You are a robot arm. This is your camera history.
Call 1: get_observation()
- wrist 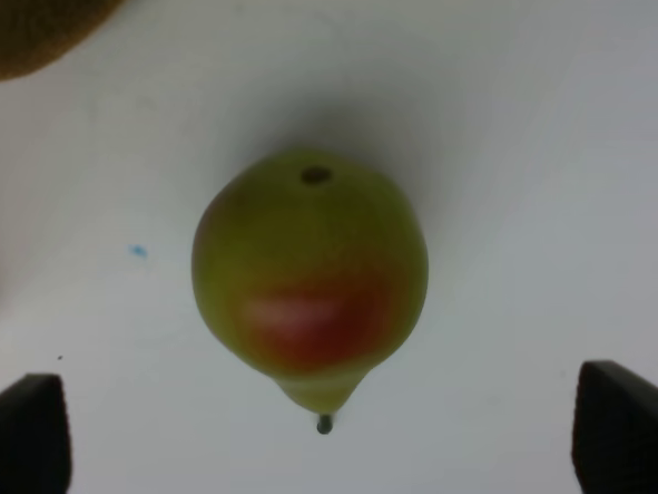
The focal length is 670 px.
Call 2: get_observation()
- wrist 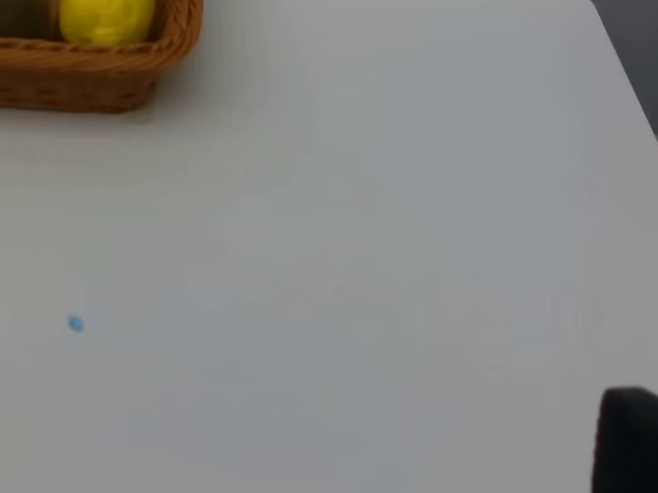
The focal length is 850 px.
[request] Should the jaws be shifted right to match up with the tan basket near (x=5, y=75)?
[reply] No
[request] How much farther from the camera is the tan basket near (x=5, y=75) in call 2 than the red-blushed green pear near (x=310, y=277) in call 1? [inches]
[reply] 13.2
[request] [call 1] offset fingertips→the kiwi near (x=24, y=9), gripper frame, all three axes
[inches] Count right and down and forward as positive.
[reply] -3.0, -2.4, 3.3
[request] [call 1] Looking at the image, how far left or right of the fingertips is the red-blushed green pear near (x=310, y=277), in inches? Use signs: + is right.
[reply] -0.1
